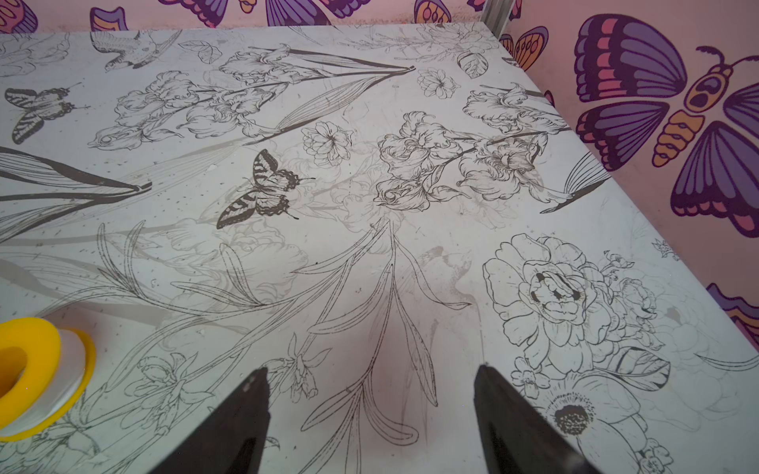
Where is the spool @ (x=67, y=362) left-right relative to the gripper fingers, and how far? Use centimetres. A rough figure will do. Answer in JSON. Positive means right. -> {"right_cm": -18}
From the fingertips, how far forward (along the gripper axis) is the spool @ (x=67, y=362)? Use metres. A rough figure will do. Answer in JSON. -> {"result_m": 0.04}
